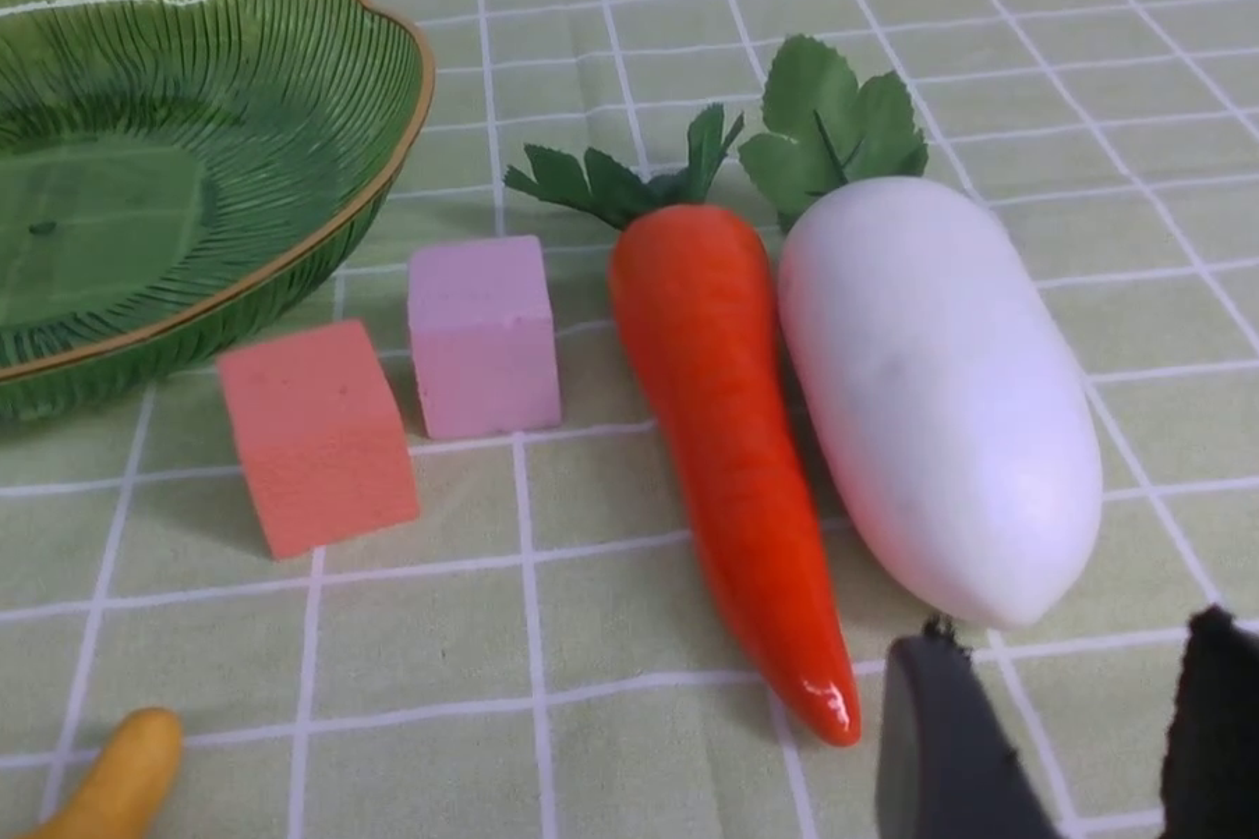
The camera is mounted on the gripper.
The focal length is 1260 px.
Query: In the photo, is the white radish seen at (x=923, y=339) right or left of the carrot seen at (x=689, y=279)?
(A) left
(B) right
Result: B
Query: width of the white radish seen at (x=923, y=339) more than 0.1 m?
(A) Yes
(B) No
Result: B
